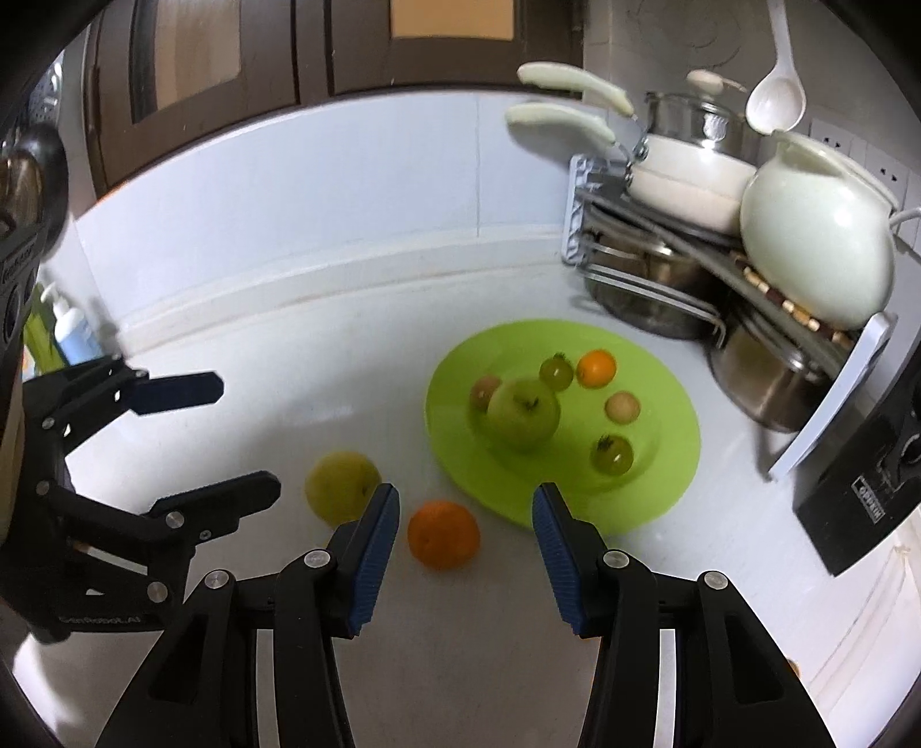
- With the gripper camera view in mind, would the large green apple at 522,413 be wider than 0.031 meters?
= yes
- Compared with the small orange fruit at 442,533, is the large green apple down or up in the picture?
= up
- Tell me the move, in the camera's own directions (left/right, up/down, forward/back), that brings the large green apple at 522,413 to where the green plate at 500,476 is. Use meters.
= left by 0.013, then down by 0.041, then forward by 0.005
